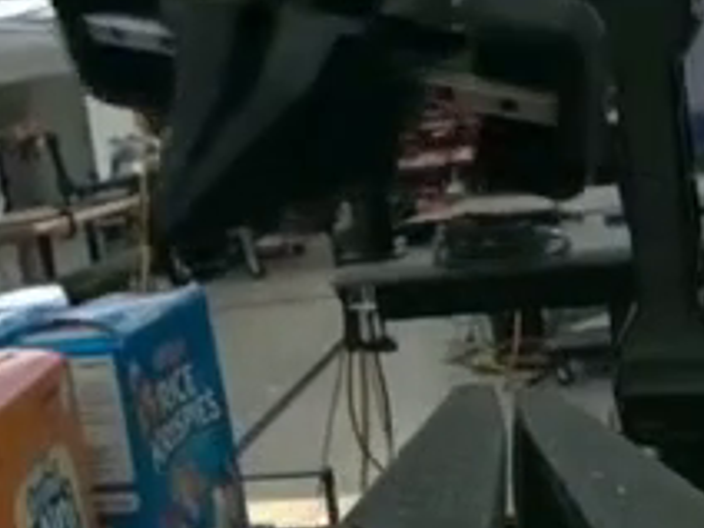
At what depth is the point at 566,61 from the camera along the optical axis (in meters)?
0.296

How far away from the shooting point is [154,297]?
0.379m

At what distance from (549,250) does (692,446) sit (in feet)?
1.621

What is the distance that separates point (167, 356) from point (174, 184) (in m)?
0.085

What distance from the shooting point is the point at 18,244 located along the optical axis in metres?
5.197

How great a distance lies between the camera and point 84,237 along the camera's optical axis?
5496 millimetres

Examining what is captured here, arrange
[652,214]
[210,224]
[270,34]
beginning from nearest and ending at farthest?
[210,224] → [270,34] → [652,214]

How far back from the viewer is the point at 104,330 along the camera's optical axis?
0.345m

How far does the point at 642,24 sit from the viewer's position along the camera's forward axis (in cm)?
64.6

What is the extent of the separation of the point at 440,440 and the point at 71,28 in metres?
0.313

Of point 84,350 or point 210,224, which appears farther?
point 84,350

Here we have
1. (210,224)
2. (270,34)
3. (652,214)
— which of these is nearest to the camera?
(210,224)

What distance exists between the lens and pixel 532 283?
114.3cm

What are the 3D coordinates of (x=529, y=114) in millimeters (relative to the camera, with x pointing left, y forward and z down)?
(-52, 312, -44)

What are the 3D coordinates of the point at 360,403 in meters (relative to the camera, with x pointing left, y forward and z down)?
(-0.013, 1.384, 0.178)

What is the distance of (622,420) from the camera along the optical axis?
683 mm

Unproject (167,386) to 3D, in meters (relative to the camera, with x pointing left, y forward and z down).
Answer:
(0.061, 0.363, 0.041)

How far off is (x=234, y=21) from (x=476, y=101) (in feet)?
0.250

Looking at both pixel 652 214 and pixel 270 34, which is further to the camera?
pixel 652 214

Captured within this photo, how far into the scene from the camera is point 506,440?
0.093 metres

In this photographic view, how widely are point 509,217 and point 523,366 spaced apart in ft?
9.644

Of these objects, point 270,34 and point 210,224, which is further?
point 270,34

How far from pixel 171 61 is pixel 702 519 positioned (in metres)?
0.323
